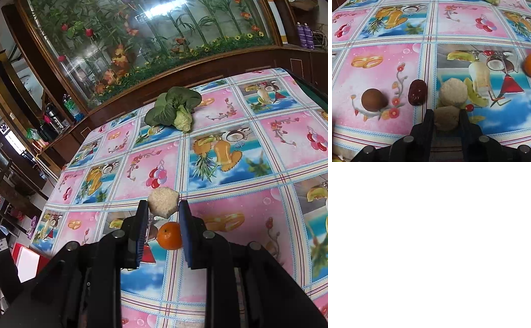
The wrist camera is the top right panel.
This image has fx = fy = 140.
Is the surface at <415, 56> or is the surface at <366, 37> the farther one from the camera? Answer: the surface at <366, 37>
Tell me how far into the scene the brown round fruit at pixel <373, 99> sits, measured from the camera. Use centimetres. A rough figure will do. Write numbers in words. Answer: twelve centimetres
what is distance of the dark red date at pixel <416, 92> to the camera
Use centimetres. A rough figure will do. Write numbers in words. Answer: thirteen centimetres
